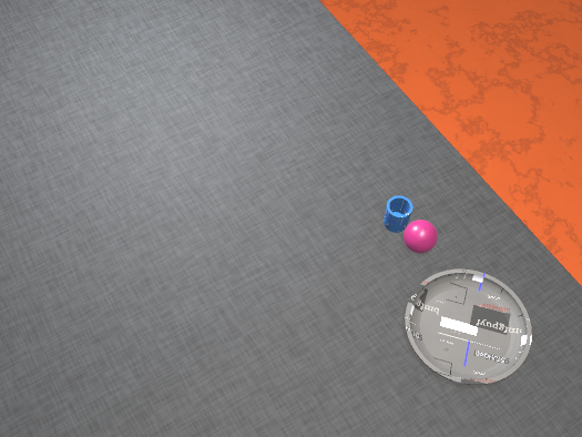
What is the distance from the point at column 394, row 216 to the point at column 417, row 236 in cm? 4 cm
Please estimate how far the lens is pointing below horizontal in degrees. 57 deg
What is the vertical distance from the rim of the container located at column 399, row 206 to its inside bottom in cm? 3 cm
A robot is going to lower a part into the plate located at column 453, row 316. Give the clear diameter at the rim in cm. 13 cm
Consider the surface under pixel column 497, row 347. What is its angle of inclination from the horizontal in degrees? 0 deg
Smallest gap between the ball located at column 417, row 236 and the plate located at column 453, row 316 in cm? 3 cm
